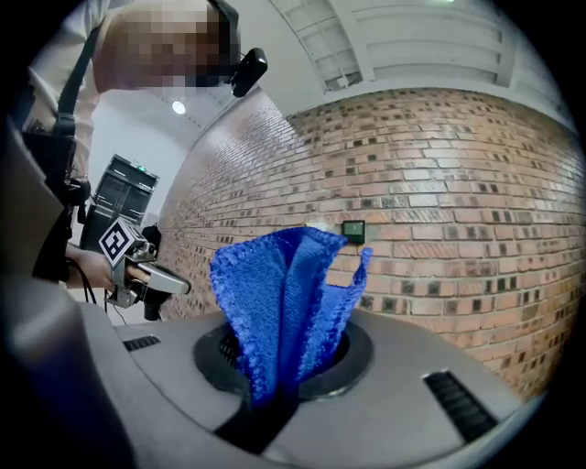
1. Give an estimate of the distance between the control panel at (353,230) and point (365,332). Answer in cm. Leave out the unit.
51.7
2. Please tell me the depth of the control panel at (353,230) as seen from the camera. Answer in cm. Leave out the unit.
53.2
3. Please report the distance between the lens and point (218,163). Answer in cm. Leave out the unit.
161.4
